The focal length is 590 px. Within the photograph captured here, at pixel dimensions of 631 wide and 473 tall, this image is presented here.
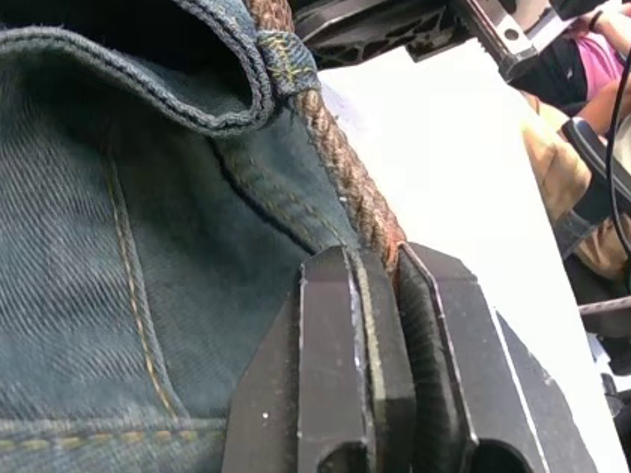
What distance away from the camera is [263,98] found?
11.1 centimetres

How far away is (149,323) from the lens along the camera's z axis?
0.321ft

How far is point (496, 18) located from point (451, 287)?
151mm

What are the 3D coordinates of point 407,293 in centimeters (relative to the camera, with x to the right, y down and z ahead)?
(1.3, 0.8, 8.0)

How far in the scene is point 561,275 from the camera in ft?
0.891

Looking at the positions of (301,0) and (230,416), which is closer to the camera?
(230,416)

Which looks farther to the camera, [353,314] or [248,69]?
[248,69]

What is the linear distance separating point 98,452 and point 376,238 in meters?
0.050

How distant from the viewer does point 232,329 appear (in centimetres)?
11.3

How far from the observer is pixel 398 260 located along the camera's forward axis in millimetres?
88

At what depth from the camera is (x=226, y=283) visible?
0.121 meters

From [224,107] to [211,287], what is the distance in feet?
0.115

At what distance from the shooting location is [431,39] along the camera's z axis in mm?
233

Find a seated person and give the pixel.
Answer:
[576,66]

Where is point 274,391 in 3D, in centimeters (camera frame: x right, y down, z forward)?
(-0.5, 1.7, 6.4)

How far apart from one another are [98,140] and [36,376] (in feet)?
0.174

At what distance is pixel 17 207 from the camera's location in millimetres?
93

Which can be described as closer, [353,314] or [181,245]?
[353,314]
